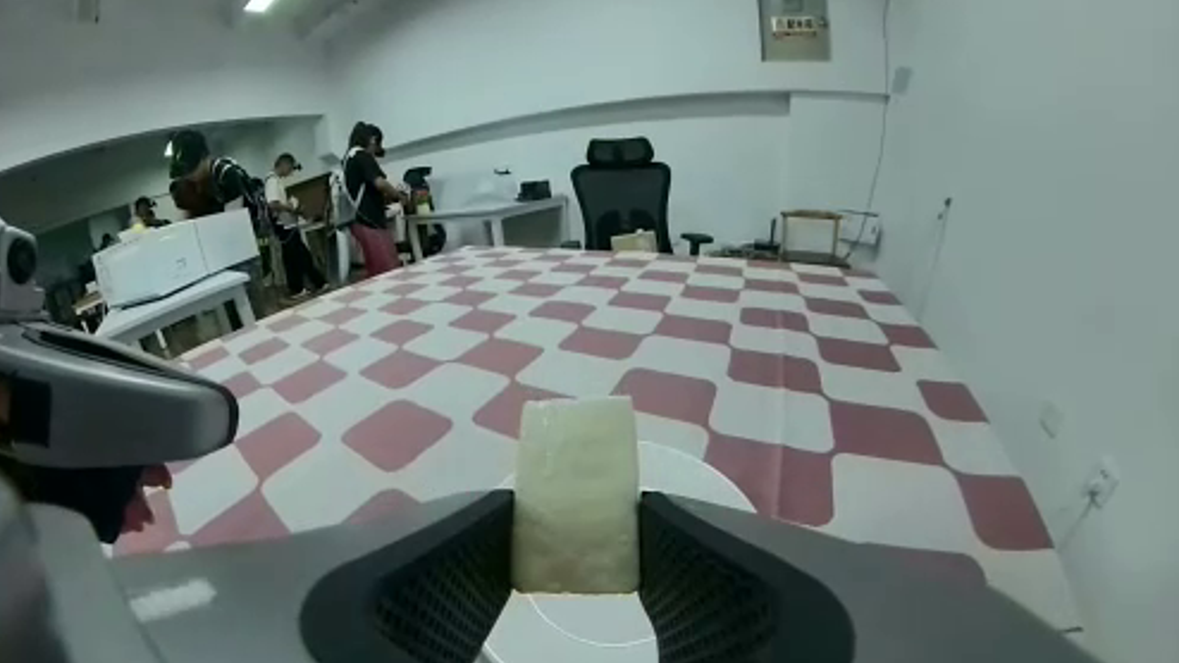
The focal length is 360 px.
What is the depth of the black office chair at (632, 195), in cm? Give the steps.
Actual size ≈ 47.3 cm
Opposite edges: (579, 197), (669, 194)
Size in the image = √((669 - 579)² + (197 - 194)²) = 90 px
Depth = focal length · actual size / size in the image = 360 · 47.3 / 90 = 189.2 cm
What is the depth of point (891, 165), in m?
1.761
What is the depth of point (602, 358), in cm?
36.2
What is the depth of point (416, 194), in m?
2.667
